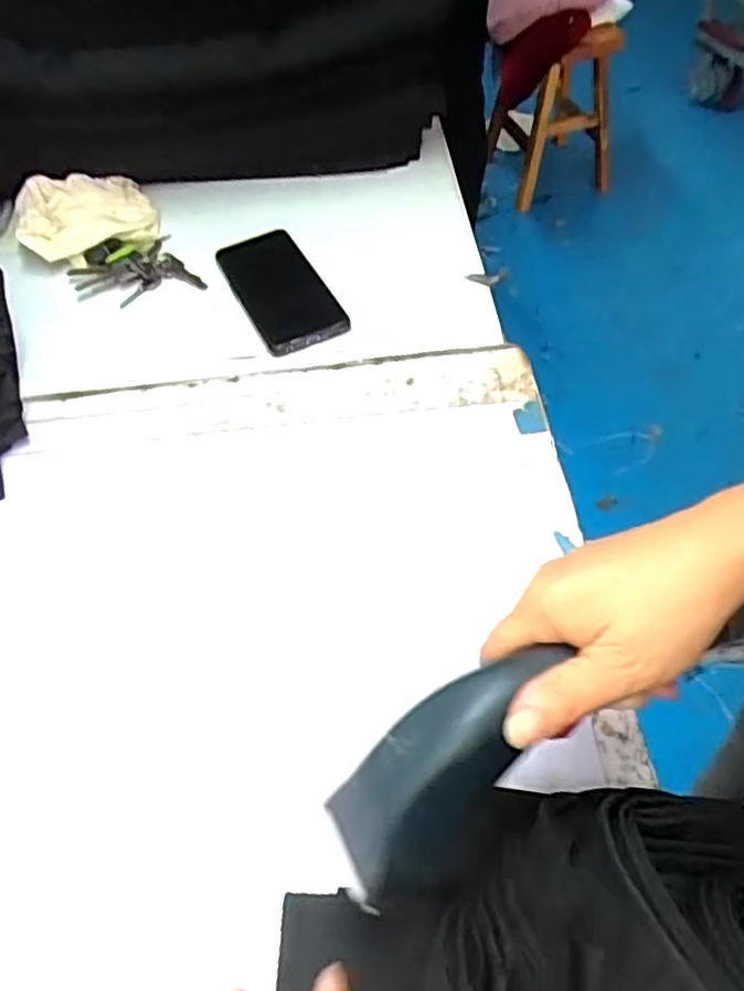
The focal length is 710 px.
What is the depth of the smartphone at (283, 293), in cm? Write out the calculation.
Opposite edges: (249, 239), (315, 345)
Real size parallel to the image plane ≈ 11.5 cm
Size in pixels = sqrt((315 - 249)^2 + (345 - 239)^2) = 125 px
Distance = focal length * real size / size in pixels = 710 * 11.5 / 125 = 65.3 cm
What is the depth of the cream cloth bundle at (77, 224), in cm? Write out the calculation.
Opposite edges: (12, 223), (159, 216)
Real size parallel to the image plane ≈ 14.8 cm
Size in pixels = sqrt((159 - 12)^2 + (223 - 216)^2) = 147 px
Distance = focal length * real size / size in pixels = 710 * 14.8 / 147 = 71.5 cm
